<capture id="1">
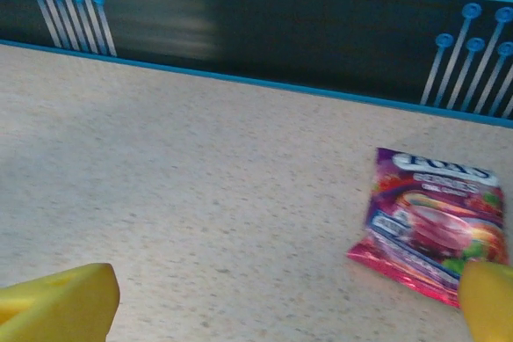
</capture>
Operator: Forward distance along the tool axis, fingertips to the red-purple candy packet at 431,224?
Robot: 16.1 cm
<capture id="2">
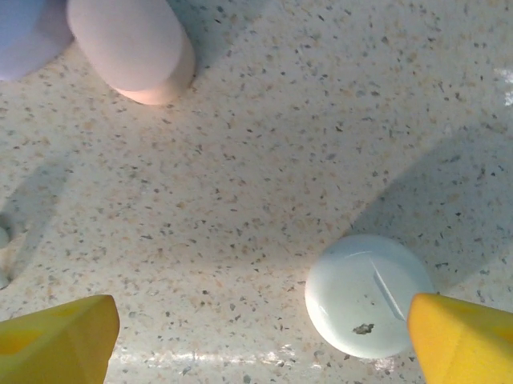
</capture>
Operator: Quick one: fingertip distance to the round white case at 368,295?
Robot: 4.7 cm
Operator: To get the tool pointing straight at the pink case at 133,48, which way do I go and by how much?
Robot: Left 5.2 cm and up 7.0 cm
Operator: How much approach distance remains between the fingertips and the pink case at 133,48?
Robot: 7.1 cm
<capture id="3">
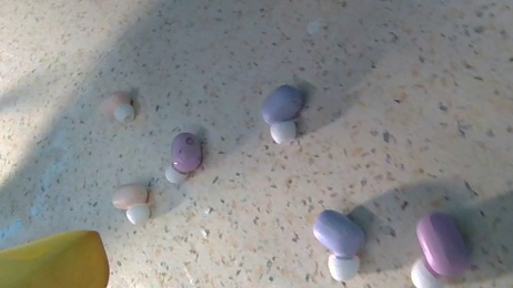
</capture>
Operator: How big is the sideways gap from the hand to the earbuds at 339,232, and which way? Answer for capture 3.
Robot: Right 0.8 cm
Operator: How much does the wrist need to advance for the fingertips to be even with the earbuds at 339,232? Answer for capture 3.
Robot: 5.9 cm
